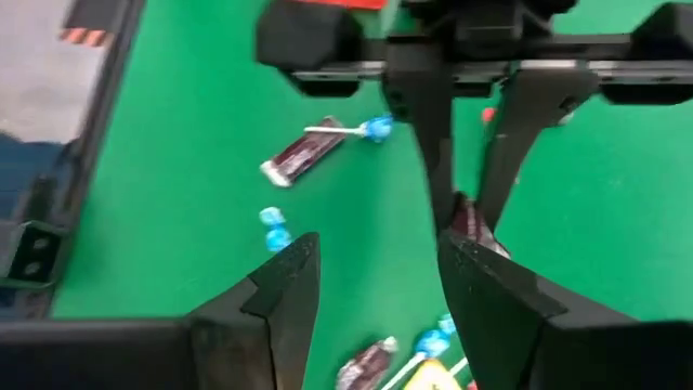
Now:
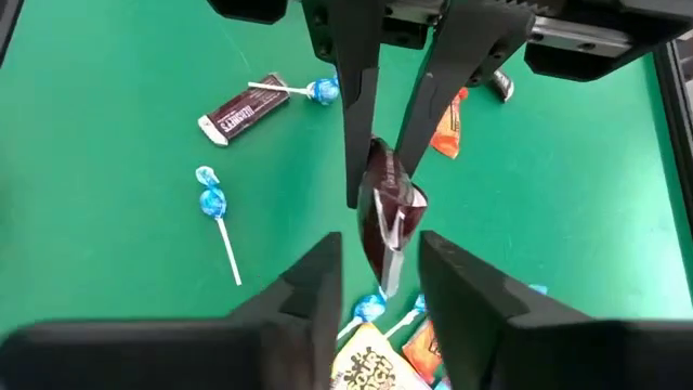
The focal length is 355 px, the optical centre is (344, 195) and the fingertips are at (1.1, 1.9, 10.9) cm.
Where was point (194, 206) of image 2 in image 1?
[261, 246]
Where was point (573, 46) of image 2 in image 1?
[648, 80]
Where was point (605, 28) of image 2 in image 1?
[683, 60]
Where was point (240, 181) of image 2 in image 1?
[303, 219]
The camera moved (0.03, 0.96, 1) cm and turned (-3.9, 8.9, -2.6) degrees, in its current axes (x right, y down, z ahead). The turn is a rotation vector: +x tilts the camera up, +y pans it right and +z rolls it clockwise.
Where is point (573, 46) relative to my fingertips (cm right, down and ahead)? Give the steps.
In image 1: (648, 80)
Lens distortion: small
With the camera's turn undone = (648, 80) rotated by (3.9, -8.9, 2.6) degrees = (573, 79)
Disparity in y = 79 - 46 = 33 px
Pixels from centre = 79 - 195 = -116 px
Depth = (focal length × move down - pixels from centre × move ahead) / disparity = (355 × 0.96 - (-116) × 1) / 33 = (340.8 - (-116)) / 33 = 456.8 / 33 = 13.8 cm
Right of the camera = (x - centre x) × depth / focal length = (573 - 344) × 13.8 / 355 = 8.9 cm
Down from the camera = (y - centre y) × depth / focal length = (46 - 195) × 13.8 / 355 = -5.8 cm
From the fingertips = (right, down, depth) - fingertips = (8.9, -5.8, 13.8) - (1.1, 1.9, 10.9) = (7.8, -7.7, 2.9) cm
Between the fingers? no
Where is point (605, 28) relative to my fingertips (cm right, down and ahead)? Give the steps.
In image 1: (683, 60)
Lens distortion: small
With the camera's turn undone = (683, 60) rotated by (3.9, -8.9, 2.6) degrees = (603, 63)
Disparity in y = 63 - 28 = 35 px
Pixels from centre = 63 - 195 = -132 px
Depth = (focal length × move down - pixels from centre × move ahead) / disparity = (355 × 0.96 - (-132) × 1) / 35 = (340.8 - (-132)) / 35 = 472.8 / 35 = 13.5 cm
Right of the camera ≈ 10.1 cm
Down from the camera ≈ -6.4 cm
From the fingertips = (right, down, depth) - fingertips = (10.1, -6.4, 13.5) - (1.1, 1.9, 10.9) = (9.0, -8.3, 2.6) cm
Between the fingers? no
